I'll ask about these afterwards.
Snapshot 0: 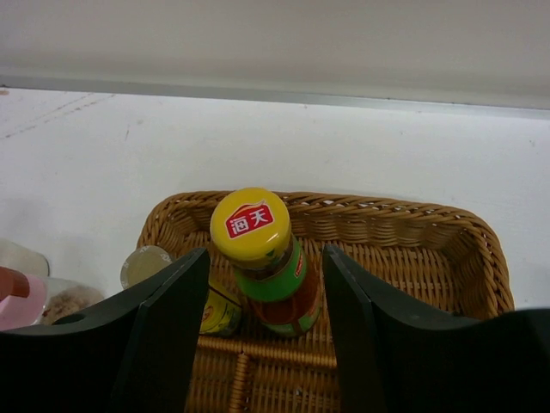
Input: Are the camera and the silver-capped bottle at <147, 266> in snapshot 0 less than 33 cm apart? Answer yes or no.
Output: Yes.
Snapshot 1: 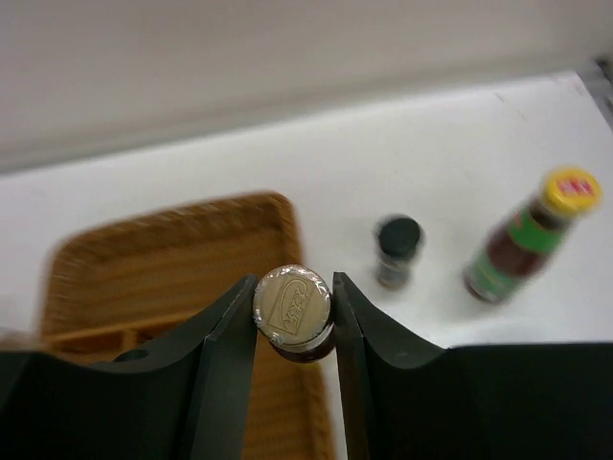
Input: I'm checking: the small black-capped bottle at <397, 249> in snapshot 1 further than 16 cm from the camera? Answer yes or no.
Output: Yes.
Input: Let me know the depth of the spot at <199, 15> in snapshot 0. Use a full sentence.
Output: In camera coordinates, the spot at <199, 15> in snapshot 0 has a depth of 36.5 cm.
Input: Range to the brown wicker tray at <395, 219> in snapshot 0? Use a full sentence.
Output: Measured from the camera, the brown wicker tray at <395, 219> in snapshot 0 is 28.0 cm away.
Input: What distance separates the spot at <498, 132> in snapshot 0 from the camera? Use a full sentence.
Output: The z-distance from the camera to the spot at <498, 132> in snapshot 0 is 36.8 cm.
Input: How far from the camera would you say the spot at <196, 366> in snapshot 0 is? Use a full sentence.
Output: The depth at the spot at <196, 366> in snapshot 0 is 29.0 cm.
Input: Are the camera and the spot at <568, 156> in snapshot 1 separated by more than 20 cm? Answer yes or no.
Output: Yes.
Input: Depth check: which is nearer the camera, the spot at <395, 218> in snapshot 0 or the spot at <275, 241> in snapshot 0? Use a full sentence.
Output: Of the spot at <395, 218> in snapshot 0 and the spot at <275, 241> in snapshot 0, nearest the camera position is the spot at <275, 241> in snapshot 0.
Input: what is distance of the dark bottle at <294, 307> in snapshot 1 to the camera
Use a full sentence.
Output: In camera coordinates, the dark bottle at <294, 307> in snapshot 1 has a depth of 13.2 cm.
